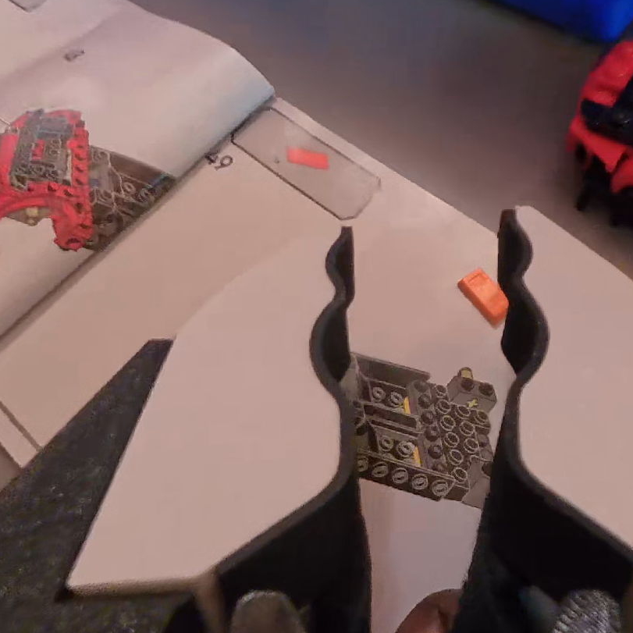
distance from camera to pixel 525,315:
3.7 inches
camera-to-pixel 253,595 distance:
2.5 inches
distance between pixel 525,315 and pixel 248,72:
5.9 inches
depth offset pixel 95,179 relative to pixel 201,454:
4.7 inches
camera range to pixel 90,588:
2.7 inches
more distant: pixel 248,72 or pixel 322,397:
Pixel 248,72
